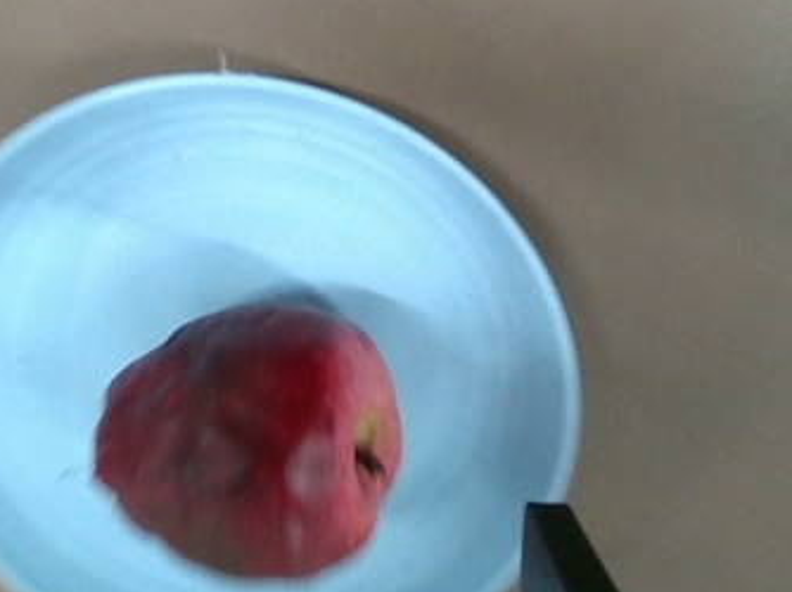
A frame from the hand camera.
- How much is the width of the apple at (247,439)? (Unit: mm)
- 77 millimetres
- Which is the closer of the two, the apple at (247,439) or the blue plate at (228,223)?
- the apple
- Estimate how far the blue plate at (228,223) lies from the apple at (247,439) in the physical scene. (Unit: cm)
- 7.8 centimetres
